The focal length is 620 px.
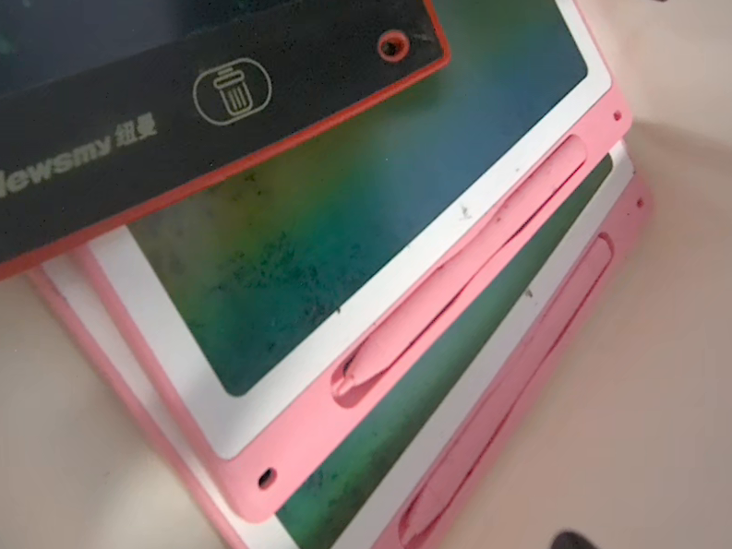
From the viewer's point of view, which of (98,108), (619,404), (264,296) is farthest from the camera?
(619,404)

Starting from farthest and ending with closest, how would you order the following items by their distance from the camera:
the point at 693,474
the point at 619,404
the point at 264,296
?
the point at 619,404
the point at 693,474
the point at 264,296

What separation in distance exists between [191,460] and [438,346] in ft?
0.238

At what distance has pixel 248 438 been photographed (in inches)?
5.39

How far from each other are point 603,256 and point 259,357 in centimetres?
13.5

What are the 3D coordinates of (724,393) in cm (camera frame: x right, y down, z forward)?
(9.0, 2.7, 17.7)

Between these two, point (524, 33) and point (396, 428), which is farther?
point (524, 33)

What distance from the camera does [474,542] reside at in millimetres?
174

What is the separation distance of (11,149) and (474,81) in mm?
128

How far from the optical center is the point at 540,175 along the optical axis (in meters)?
0.199

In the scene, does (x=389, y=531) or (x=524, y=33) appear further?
(x=524, y=33)

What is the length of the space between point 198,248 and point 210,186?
13 millimetres

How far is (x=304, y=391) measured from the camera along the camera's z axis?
145mm

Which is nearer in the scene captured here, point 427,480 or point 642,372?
point 427,480

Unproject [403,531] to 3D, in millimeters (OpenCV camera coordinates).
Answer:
(8, 61, 168)

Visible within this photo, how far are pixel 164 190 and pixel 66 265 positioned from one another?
0.083 feet

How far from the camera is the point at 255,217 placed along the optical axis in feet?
0.450

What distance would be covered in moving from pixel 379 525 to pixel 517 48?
0.443 ft

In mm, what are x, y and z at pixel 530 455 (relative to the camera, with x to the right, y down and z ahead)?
(44, 46, 187)

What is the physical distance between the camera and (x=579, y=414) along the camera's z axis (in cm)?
19.1

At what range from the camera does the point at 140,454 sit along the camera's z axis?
136 mm

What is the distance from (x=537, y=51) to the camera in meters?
0.201

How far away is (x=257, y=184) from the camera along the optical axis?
0.138 m
